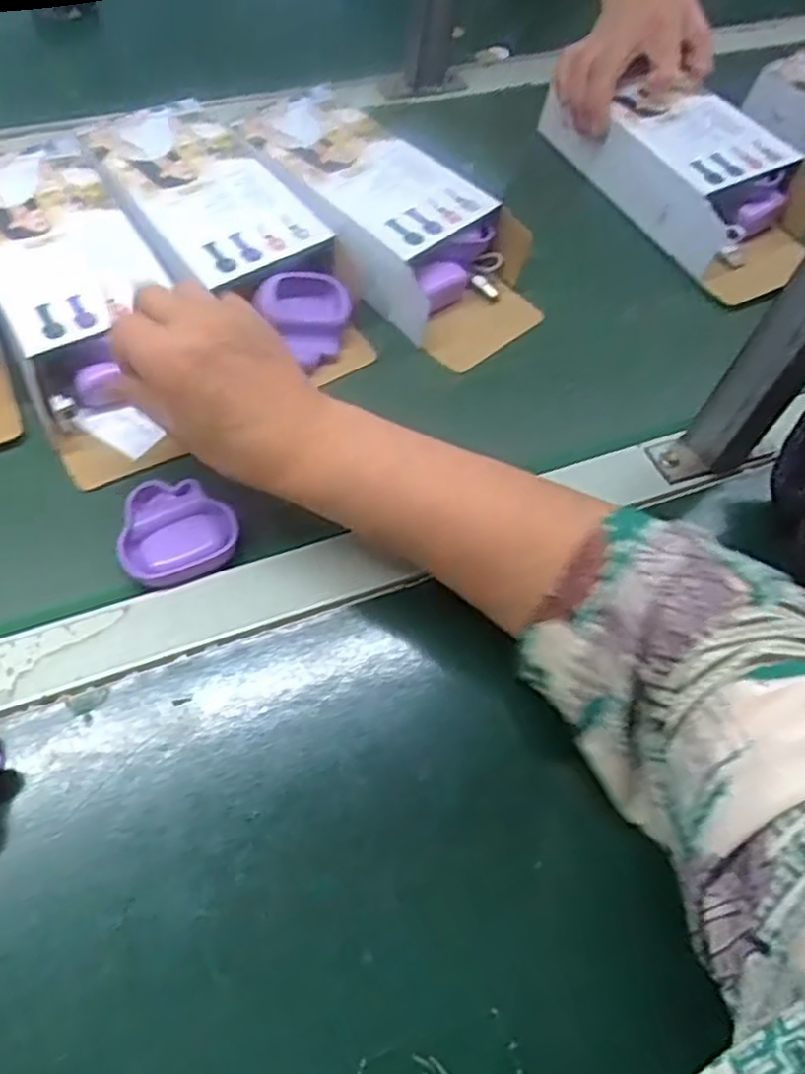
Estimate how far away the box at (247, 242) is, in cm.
51.9
